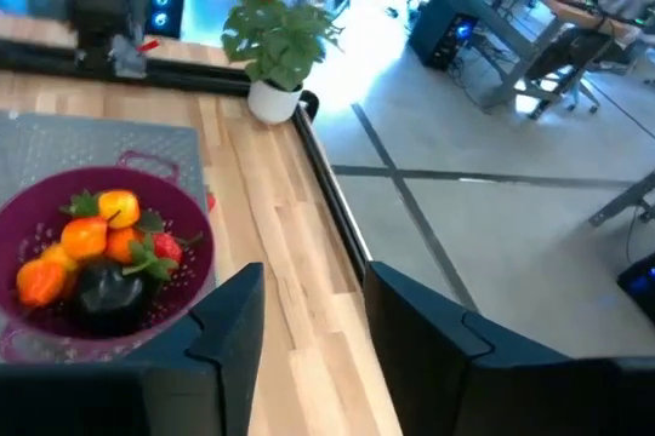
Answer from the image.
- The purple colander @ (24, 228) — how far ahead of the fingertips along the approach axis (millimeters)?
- 171 millimeters
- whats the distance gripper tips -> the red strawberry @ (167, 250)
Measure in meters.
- 0.201 meters
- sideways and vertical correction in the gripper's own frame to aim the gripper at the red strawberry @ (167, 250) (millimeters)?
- 96 millimeters left / 68 millimeters down
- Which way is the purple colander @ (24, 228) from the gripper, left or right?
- Left
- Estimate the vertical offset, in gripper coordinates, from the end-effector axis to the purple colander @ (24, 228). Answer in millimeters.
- 55 millimeters down
